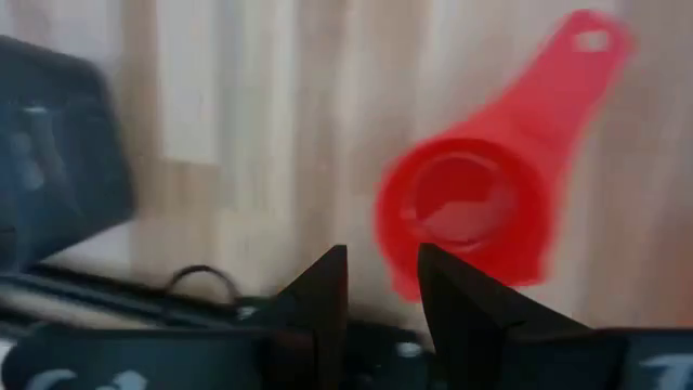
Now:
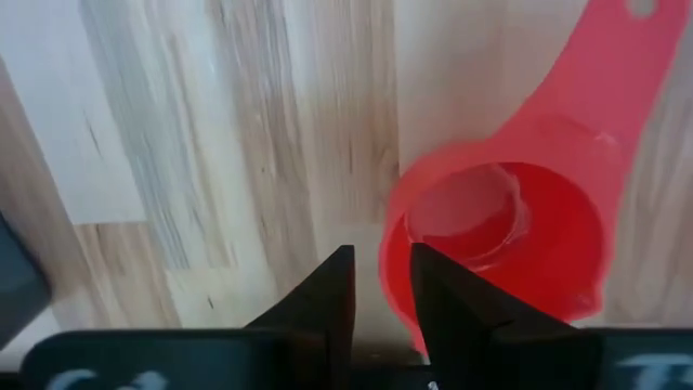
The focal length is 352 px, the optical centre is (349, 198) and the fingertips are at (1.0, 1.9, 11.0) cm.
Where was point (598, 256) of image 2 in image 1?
[542, 233]
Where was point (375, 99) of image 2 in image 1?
[399, 98]
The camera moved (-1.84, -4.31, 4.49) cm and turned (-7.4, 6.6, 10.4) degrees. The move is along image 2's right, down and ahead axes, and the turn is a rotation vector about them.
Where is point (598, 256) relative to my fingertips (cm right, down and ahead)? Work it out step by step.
Same point in image 1: (542, 233)
Lens distortion: small
With the camera's turn undone = (542, 233) rotated by (7.4, -6.6, -10.4) degrees = (492, 157)
Parallax in x = 492 - 598 = -106 px
Pixels from centre = 492 - 349 = 143 px
Depth = (focal length * move right - pixels from centre * move ahead) / parallax = (352 * (-1.84) - 143 * 4.49) / (-106) = (-647.68 - 642.07) / (-106) = -1289.75 / (-106) = 12.2 cm
Right of the camera = (x - centre x) * depth / focal length = (598 - 349) * 12.2 / 352 = 8.6 cm
Down from the camera = (y - centre y) * depth / focal length = (256 - 198) * 12.2 / 352 = 2.0 cm
Offset = (right, down, depth) - fingertips = (8.6, 2.0, 12.2) - (1.0, 1.9, 11.0) = (7.6, 0.1, 1.2) cm
Is that point where the fingertips would close? no
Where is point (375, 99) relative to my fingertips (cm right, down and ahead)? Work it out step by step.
Same point in image 1: (399, 98)
Lens distortion: small
With the camera's turn undone = (399, 98) rotated by (7.4, -6.6, -10.4) degrees = (336, 44)
Parallax in y = 44 - 99 = -55 px
Pixels from centre = 44 - 198 = -154 px
Depth = (focal length * move down - pixels from centre * move ahead) / parallax = (352 * (-4.31) - (-154) * 4.49) / (-55) = (-1517.12 - (-691.46)) / (-55) = -825.66 / (-55) = 15.0 cm
Right of the camera = (x - centre x) * depth / focal length = (375 - 349) * 15.0 / 352 = 1.1 cm
Down from the camera = (y - centre y) * depth / focal length = (99 - 198) * 15.0 / 352 = -4.2 cm
Offset = (right, down, depth) - fingertips = (1.1, -4.2, 15.0) - (1.0, 1.9, 11.0) = (0.1, -6.1, 4.0) cm
Is that point where the fingertips would close? no
